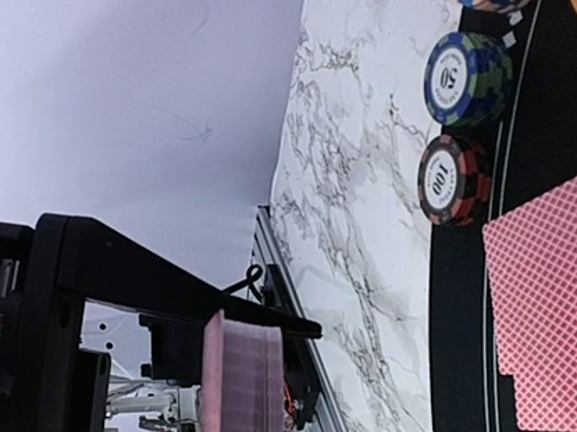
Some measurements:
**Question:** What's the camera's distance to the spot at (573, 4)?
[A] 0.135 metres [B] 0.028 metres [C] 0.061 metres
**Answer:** [A]

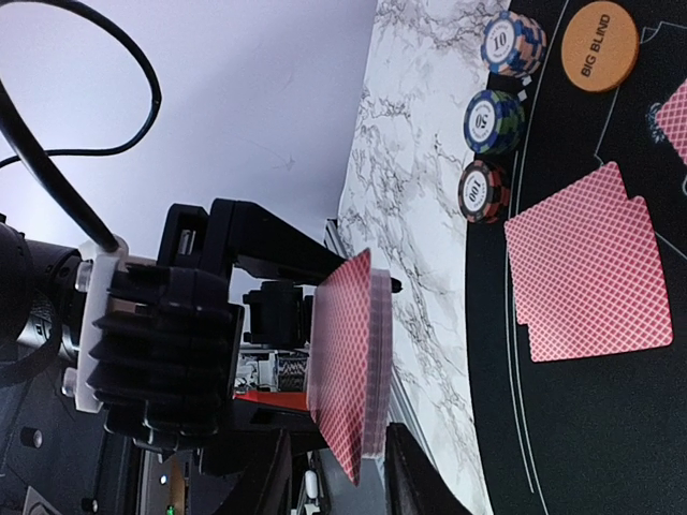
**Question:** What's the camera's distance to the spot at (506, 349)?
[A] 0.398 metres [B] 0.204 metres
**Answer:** [B]

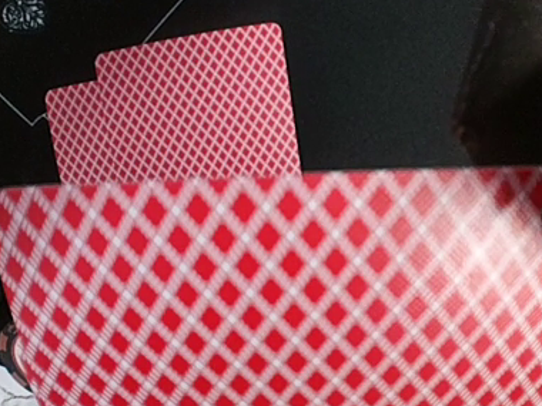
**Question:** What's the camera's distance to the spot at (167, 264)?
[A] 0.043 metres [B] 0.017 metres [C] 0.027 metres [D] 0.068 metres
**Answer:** [A]

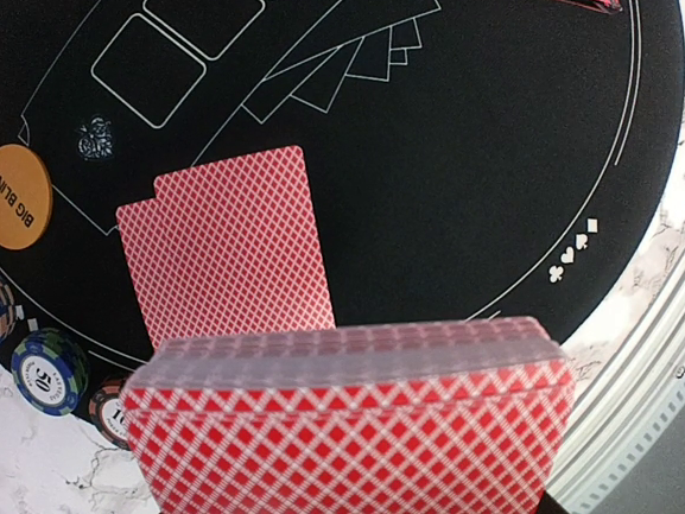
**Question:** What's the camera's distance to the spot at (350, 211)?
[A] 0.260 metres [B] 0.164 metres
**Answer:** [B]

